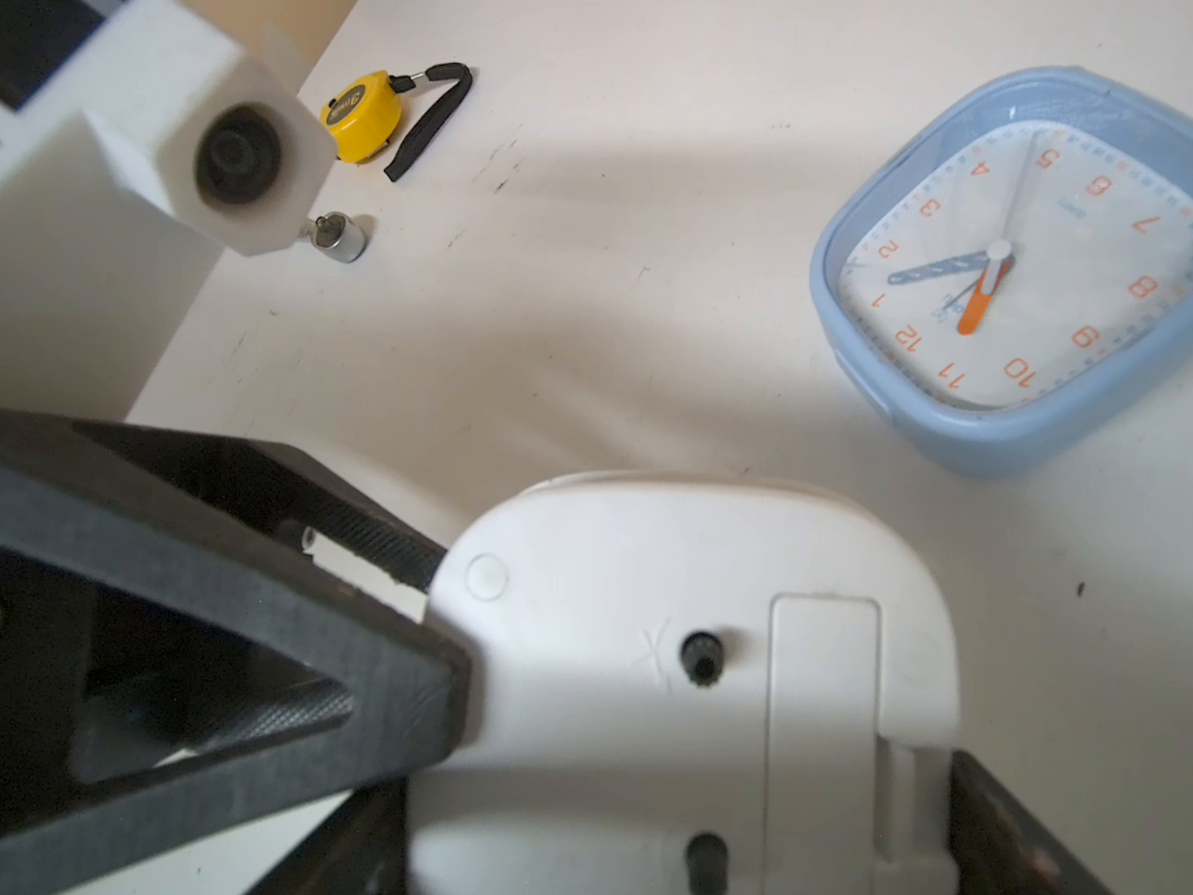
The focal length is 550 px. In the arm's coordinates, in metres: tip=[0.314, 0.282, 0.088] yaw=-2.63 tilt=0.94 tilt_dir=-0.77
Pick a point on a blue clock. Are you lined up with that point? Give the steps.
Blue clock: pixel (1046, 252)
Going straight down, the gripper lands at: (669, 790)
Error right in the image ~ 0.092 m
Error up in the image ~ 0.119 m
Image right, in the arm's axes = (cos(yaw), sin(yaw)) = (cos(-2.63), sin(-2.63)) = (-0.872, -0.490)
Image up, in the arm's axes = (-sin(yaw), cos(yaw)) = (0.490, -0.872)
Move = error right * image right + error up * image up = 0.092 * (-0.872, -0.490) + 0.119 * (0.490, -0.872) = (-0.022, -0.149) m
New position = tip + move = (0.314, 0.282) + (-0.022, -0.149) = (0.292, 0.133) m
Distance to move = sqrt((-0.022)**2 + (-0.149)**2) = 0.151 m
Lined up (within 0.02 m)? 0.151 >= 0.02, so no
